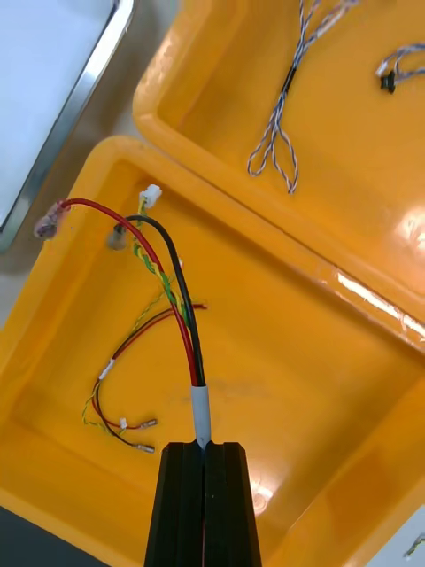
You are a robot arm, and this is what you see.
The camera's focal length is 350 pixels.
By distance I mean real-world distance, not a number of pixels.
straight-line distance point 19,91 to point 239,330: 26.7cm
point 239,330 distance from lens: 31.1cm
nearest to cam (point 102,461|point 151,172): point 151,172
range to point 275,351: 31.4cm
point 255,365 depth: 31.8cm
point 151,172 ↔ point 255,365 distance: 19.1cm
